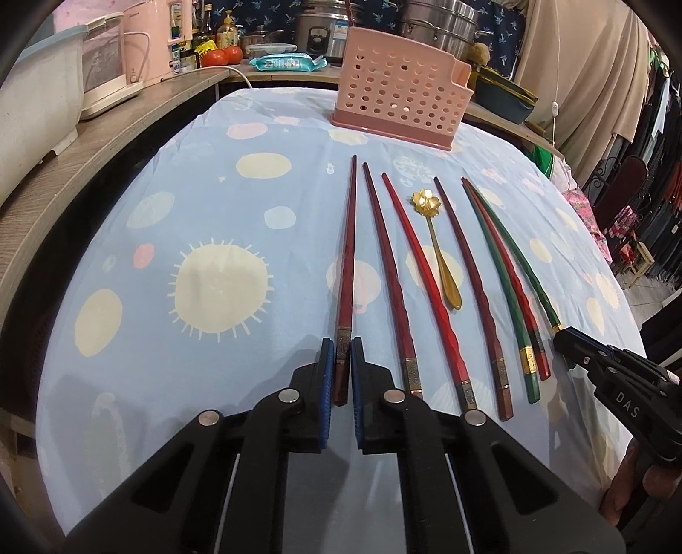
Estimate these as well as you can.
Prompt: Of the point at (x=209, y=344) and the point at (x=501, y=354), which sits deeper in the scene? Reply in plain English.
Response: I'd go with the point at (x=501, y=354).

Prompt: Which one's nearer, the point at (x=317, y=235) or the point at (x=462, y=145)? Reply in plain English.
Response: It looks like the point at (x=317, y=235) is nearer.

Prompt: For this image, determine the depth of the point at (x=129, y=255). Round it. Reply in plain English.
Response: 14 cm or so.

Prompt: ok so the point at (x=393, y=67) and the point at (x=374, y=246), which one is further away from the camera in this shot
Reply in plain English.
Response: The point at (x=393, y=67), by depth.

